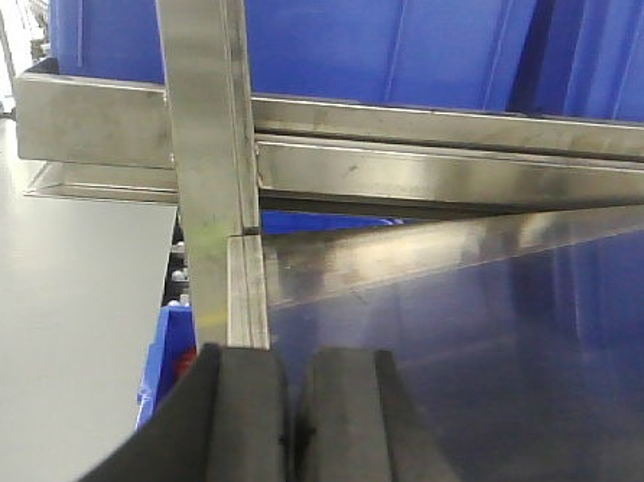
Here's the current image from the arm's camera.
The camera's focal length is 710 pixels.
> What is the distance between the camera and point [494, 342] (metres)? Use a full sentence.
The depth of point [494, 342] is 0.406 metres.
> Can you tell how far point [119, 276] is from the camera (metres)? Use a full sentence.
Point [119, 276] lies at roughly 2.174 metres from the camera.
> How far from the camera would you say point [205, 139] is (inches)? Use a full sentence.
Measured from the camera, point [205, 139] is 21.0 inches away.
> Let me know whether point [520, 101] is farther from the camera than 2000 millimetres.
Nope.
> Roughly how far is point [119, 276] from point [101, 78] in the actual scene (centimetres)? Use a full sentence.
The vector from point [119, 276] to point [101, 78] has a length of 162.3 centimetres.
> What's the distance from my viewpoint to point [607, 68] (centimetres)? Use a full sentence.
Measured from the camera, point [607, 68] is 65.0 centimetres away.
